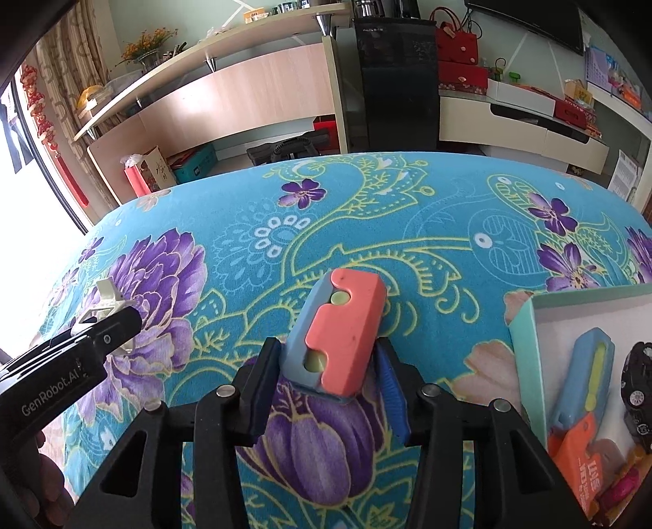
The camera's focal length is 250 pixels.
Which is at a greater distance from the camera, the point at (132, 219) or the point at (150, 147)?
The point at (150, 147)
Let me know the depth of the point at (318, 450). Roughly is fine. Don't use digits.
Ten centimetres
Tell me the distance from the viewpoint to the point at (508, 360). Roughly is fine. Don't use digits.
Eleven centimetres
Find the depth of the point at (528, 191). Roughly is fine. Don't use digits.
Eighteen centimetres
